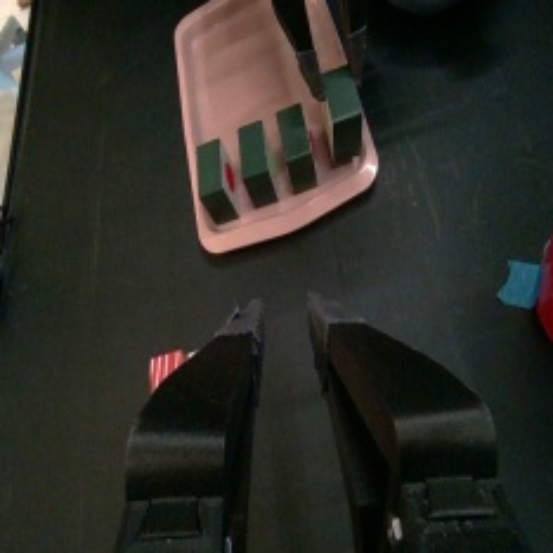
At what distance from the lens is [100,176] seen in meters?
0.367

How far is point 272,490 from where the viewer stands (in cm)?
24.5

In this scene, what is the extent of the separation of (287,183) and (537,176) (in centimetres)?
18.3

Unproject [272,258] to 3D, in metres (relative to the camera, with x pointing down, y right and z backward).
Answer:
(-0.011, -0.003, -0.296)

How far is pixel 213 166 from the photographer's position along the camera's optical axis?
0.288 meters

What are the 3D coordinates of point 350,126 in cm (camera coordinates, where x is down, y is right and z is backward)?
(-8.1, 5.4, -26.7)

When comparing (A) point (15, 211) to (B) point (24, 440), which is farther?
(A) point (15, 211)

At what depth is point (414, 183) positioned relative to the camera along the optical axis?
0.286m

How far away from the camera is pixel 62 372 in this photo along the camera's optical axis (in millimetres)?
309

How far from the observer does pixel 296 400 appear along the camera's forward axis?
0.259m

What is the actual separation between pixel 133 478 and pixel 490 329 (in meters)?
0.241

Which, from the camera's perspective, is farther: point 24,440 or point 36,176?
point 36,176

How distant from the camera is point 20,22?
4.912 ft

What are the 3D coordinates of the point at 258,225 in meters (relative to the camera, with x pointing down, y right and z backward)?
(-0.031, -0.014, -0.297)

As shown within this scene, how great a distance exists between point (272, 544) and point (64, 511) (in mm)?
159

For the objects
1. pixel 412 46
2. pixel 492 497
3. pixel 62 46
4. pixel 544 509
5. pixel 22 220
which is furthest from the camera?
pixel 62 46

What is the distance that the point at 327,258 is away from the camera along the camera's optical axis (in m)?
0.285

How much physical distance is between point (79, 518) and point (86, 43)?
0.396 meters

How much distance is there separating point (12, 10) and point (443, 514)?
6.808 ft

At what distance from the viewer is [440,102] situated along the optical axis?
0.990ft

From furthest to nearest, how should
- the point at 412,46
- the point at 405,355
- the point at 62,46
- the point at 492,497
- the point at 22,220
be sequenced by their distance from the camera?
the point at 62,46 → the point at 22,220 → the point at 412,46 → the point at 405,355 → the point at 492,497

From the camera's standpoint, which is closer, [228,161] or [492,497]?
[492,497]

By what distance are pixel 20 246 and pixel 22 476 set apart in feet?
0.558
